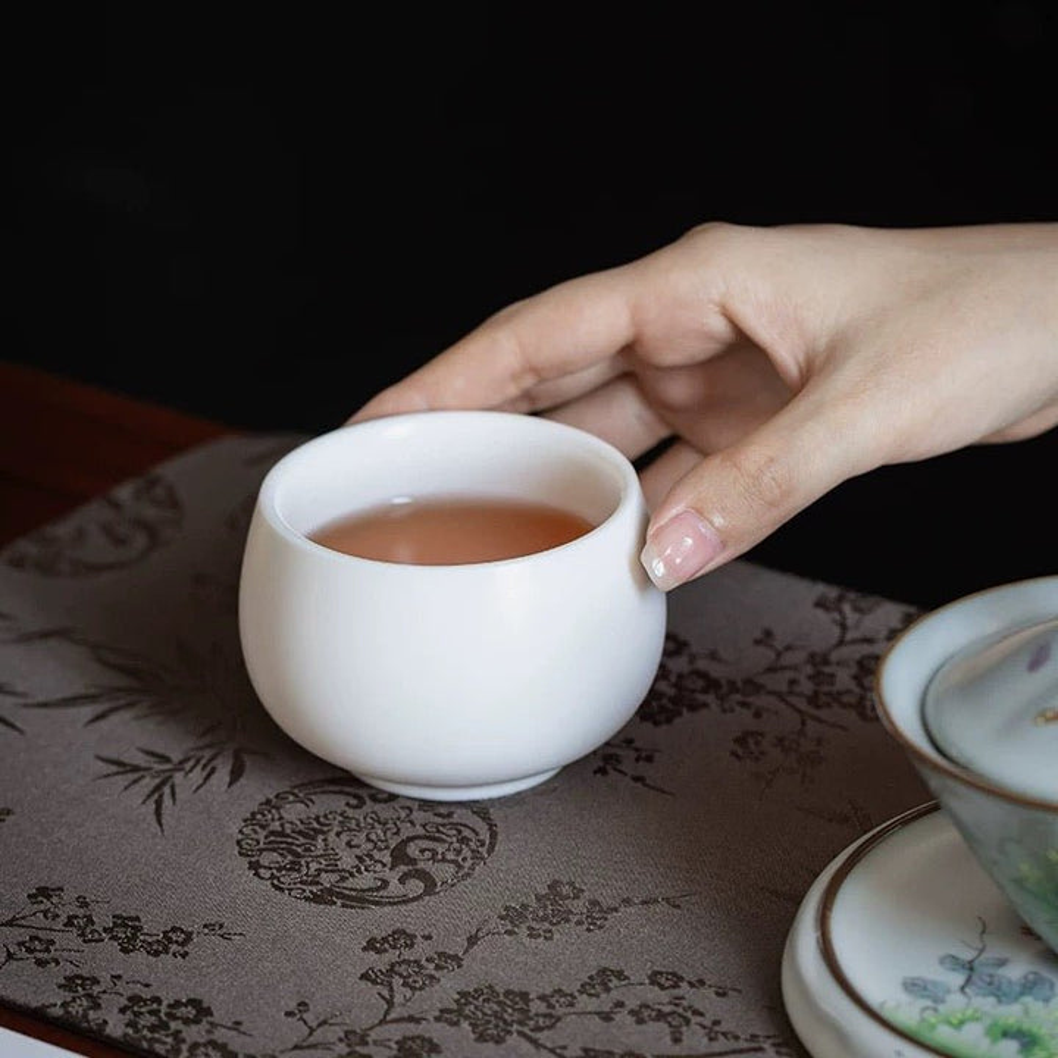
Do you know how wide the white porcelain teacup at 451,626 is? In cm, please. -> 7.0 cm
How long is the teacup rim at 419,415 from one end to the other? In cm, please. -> 6.6 cm
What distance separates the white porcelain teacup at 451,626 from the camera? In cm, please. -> 42.7 cm
